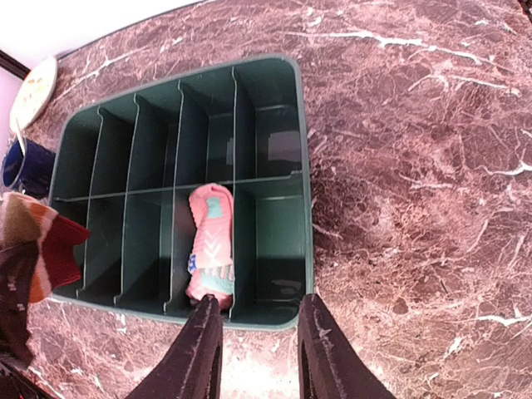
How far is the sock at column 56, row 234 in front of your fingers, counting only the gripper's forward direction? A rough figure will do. 0.10 metres.
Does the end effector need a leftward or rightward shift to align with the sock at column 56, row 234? Left.
